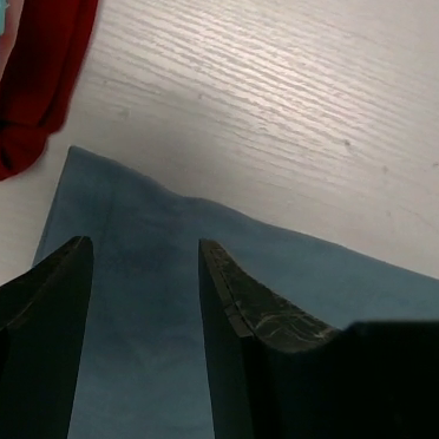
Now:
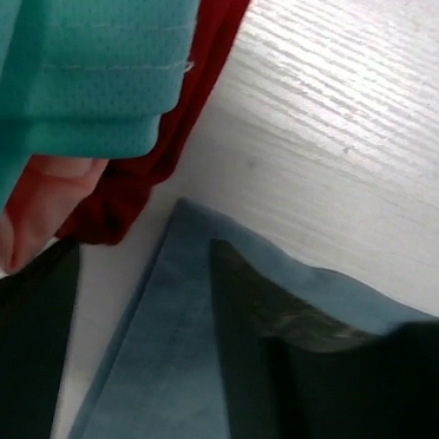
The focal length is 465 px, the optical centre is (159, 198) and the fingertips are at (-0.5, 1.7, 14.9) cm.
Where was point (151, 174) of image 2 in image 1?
[41, 124]
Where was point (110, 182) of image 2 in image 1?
[5, 133]
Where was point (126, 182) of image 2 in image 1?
[19, 132]
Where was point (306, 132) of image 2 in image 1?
[165, 84]
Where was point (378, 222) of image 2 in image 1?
[234, 154]
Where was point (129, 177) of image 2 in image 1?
[21, 128]
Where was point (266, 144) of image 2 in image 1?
[135, 97]
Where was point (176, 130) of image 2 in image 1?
[57, 87]
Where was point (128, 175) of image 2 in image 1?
[19, 125]
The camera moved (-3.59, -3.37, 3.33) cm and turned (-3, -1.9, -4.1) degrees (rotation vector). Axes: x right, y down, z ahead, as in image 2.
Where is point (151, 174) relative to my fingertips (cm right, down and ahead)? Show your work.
Match in image 1: (41, 124)
Lens distortion: small
With the camera's turn undone = (41, 124) rotated by (3, 1.9, 4.1) degrees = (63, 92)
Disparity in x = 63 - 151 = -88 px
Pixels from centre = 63 - 159 = -96 px
Depth = (focal length × move right - pixels from centre × move ahead) / disparity = (465 × (-3.59) - (-96) × 3.33) / (-88) = (-1669.35 - (-319.68)) / (-88) = -1349.67 / (-88) = 15.3 cm
Right of the camera = (x - centre x) × depth / focal length = (151 - 159) × 15.3 / 465 = -0.3 cm
Down from the camera = (y - centre y) × depth / focal length = (174 - 198) × 15.3 / 465 = -0.8 cm
Offset = (right, down, depth) - fingertips = (-0.3, -0.8, 15.3) - (-0.5, 1.7, 14.9) = (0.2, -2.5, 0.4) cm
Between the fingers? no
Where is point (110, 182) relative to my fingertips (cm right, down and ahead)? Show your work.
Match in image 1: (5, 133)
Lens distortion: small
With the camera's turn undone = (5, 133) rotated by (3, 1.9, 4.1) degrees = (26, 98)
Disparity in x = 26 - 110 = -84 px
Pixels from centre = 26 - 159 = -133 px
Depth = (focal length × move right - pixels from centre × move ahead) / disparity = (465 × (-3.59) - (-133) × 3.33) / (-84) = (-1669.35 - (-442.89)) / (-84) = -1226.46 / (-84) = 14.6 cm
Right of the camera = (x - centre x) × depth / focal length = (110 - 159) × 14.6 / 465 = -1.5 cm
Down from the camera = (y - centre y) × depth / focal length = (182 - 198) × 14.6 / 465 = -0.5 cm
Offset = (right, down, depth) - fingertips = (-1.5, -0.5, 14.6) - (-0.5, 1.7, 14.9) = (-1.0, -2.2, -0.3) cm
Between the fingers? maybe
